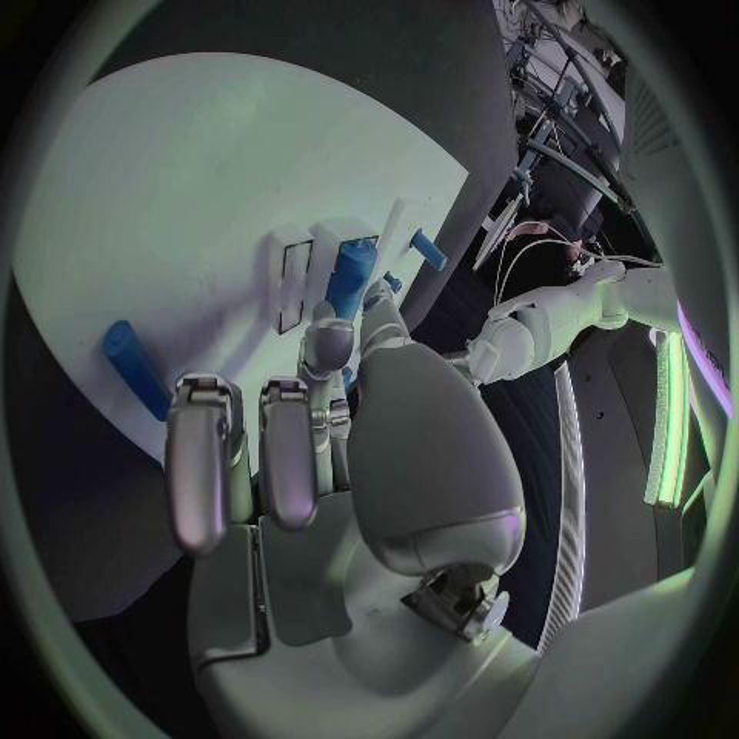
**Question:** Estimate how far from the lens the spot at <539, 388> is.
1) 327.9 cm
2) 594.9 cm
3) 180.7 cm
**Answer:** 3

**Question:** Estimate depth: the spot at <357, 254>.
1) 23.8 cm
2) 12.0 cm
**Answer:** 2

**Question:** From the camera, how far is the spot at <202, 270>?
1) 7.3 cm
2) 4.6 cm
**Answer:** 1

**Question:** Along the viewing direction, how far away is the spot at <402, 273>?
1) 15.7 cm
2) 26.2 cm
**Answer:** 2

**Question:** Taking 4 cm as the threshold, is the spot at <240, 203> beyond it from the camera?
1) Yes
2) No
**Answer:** 1

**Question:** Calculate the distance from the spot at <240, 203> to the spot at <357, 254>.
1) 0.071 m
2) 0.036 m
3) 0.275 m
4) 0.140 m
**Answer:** 1

